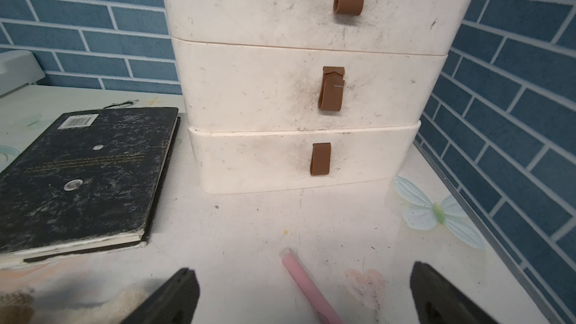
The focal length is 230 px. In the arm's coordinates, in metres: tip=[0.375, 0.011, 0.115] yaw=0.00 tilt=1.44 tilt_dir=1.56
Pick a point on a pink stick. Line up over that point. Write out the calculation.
Pink stick: pixel (315, 295)
Spot straight below the gripper: below the picture
Gap right in the picture ≈ 0.022 m
Gap up in the picture ≈ 0.040 m
Picture right, in the arm's axes = (cos(yaw), sin(yaw)) = (cos(0.00), sin(0.00)) = (1.000, 0.000)
Picture up, in the arm's axes = (-sin(yaw), cos(yaw)) = (0.000, 1.000)
Move = gap right × picture right + gap up × picture up = 0.022 × (1.000, 0.000) + 0.040 × (0.000, 1.000) = (0.022, 0.040) m
Goal = tip + move = (0.375, 0.011) + (0.022, 0.040) = (0.397, 0.051) m
Distance to move = √(0.022² + 0.040²) = 0.046 m
Already lined up (within 0.02 m)? 0.046 ≥ 0.02, so no
